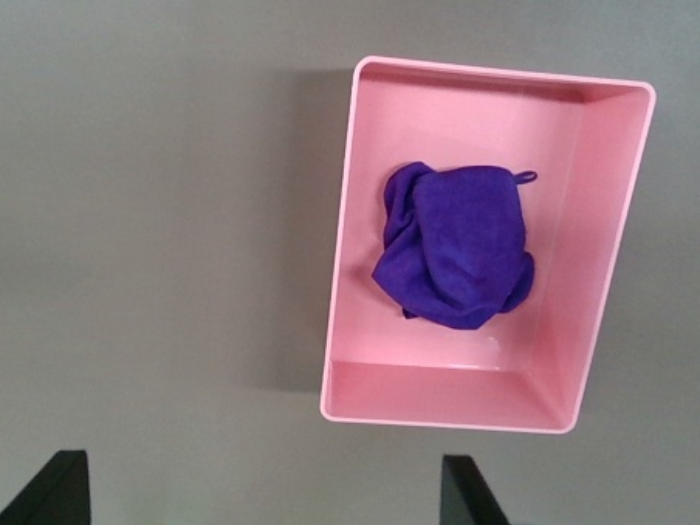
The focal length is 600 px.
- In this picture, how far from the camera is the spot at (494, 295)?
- 23.4 inches
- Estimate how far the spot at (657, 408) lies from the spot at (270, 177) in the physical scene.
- 19.9 inches
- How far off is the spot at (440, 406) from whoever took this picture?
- 23.4 inches
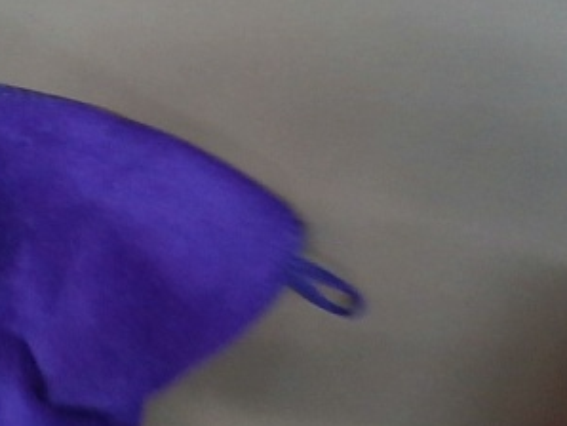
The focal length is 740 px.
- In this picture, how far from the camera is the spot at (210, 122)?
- 9.3 inches
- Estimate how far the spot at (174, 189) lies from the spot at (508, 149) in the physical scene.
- 4.2 inches
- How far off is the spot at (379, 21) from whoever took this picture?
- 9.0 inches
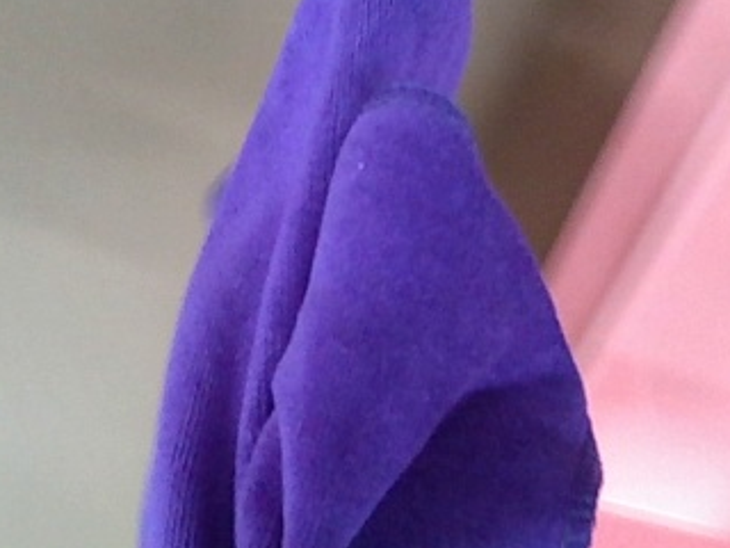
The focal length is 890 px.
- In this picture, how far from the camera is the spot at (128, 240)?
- 16.8 inches
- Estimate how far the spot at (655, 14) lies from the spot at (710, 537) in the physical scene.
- 12.7 inches
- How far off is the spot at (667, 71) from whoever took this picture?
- 14.5 inches
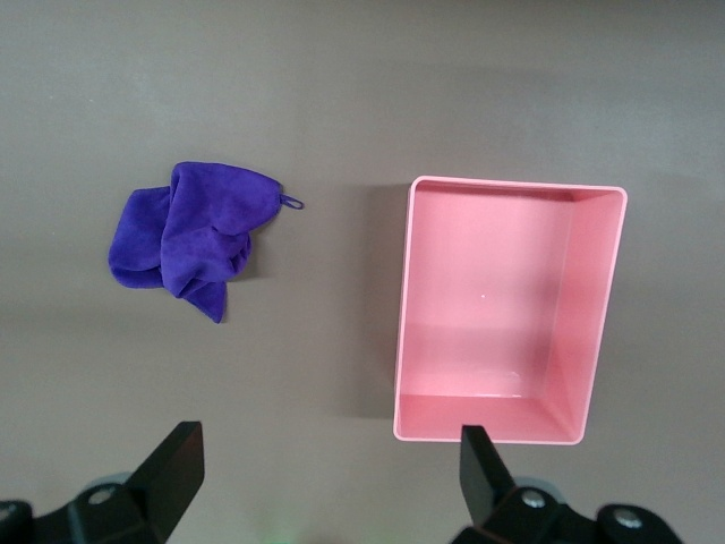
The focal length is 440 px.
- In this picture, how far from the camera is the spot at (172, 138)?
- 21.6 inches
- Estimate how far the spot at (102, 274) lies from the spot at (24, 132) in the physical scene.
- 7.8 inches
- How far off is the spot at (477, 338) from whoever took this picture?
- 24.4 inches
